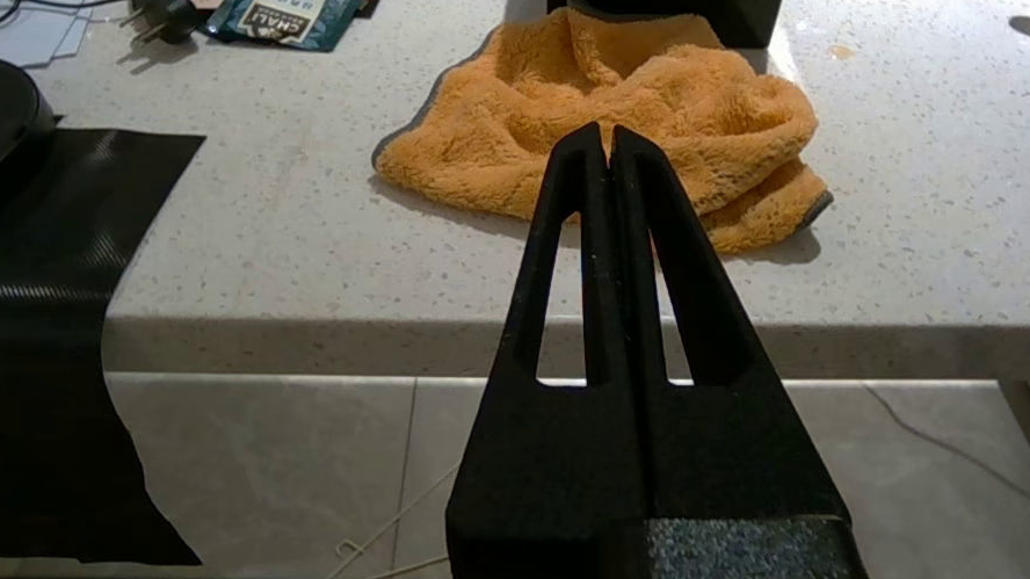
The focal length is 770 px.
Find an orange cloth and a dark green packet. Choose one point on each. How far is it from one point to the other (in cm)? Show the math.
Orange cloth: at (568, 70), depth ~ 40.5 cm
Dark green packet: at (290, 6), depth ~ 45.4 cm
Difference across the image ~ 16.9 cm
Depth difference = 45.4 - 40.5 = 4.9 cm
Straight-line distance = sqrt(difference across the image**2 + depth difference**2) = sqrt(16.9**2 + 4.9**2) = 17.6 cm
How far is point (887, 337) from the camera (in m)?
0.31
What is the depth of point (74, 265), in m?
0.31
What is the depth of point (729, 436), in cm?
8.0
